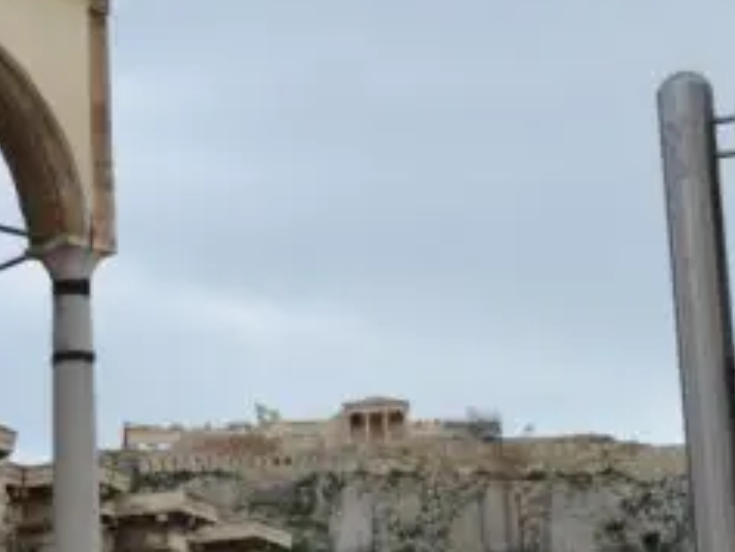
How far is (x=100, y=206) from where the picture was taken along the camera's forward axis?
1980 cm

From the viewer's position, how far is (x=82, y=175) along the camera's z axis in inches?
775

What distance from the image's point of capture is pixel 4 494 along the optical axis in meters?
30.0

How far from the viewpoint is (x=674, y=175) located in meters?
8.33

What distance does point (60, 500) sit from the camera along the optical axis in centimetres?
1909

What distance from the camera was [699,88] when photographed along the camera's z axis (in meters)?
8.33

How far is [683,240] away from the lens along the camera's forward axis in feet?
27.3
